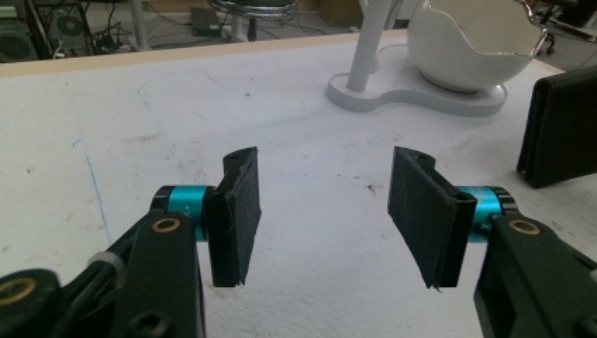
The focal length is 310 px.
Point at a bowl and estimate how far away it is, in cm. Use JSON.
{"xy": [470, 54], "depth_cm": 29.9}
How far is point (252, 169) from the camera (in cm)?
10.1
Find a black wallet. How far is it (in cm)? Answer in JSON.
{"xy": [563, 127], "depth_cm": 24.1}
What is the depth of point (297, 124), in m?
0.28
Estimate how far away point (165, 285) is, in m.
0.05
